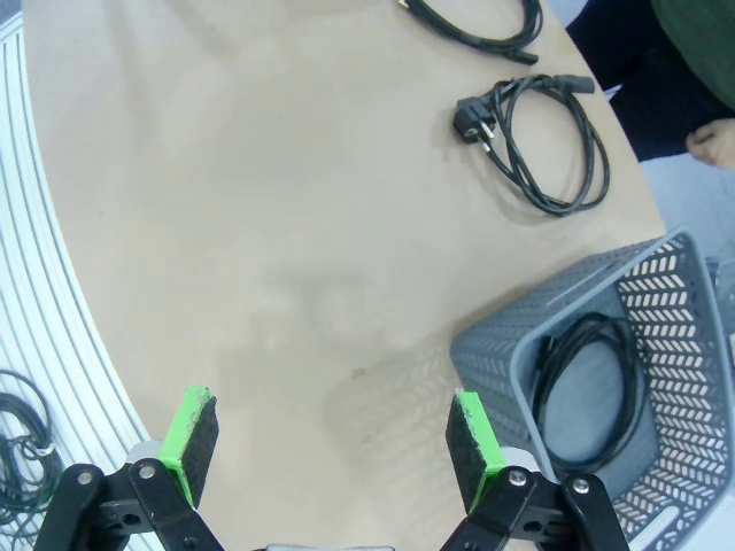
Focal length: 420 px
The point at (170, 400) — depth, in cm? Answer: 31.7 cm
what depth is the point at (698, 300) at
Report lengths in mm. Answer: 293 mm
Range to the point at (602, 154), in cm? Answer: 40.3 cm
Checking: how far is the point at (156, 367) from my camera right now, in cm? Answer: 31.7 cm
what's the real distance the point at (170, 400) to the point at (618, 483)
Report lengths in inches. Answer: 19.1 in
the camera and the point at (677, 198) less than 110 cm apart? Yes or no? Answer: no
